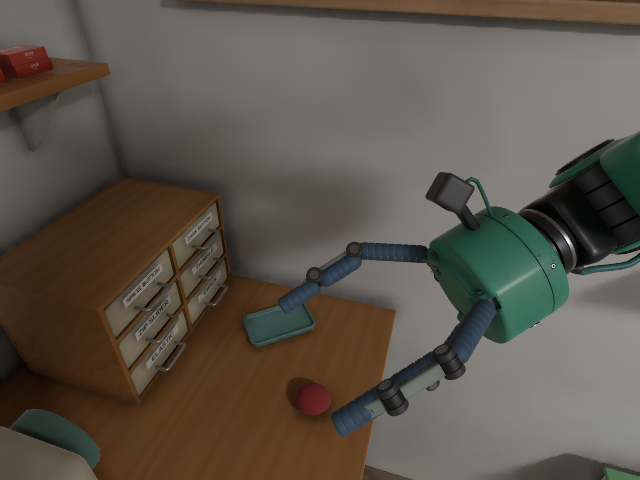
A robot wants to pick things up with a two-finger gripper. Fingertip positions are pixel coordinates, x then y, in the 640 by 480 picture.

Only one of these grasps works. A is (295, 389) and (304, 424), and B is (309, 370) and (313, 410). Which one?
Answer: A

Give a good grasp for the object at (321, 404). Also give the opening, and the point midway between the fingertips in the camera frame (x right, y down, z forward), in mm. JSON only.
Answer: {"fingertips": [[289, 404], [336, 404]], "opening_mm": 76, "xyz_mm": [-11, 265, 658]}

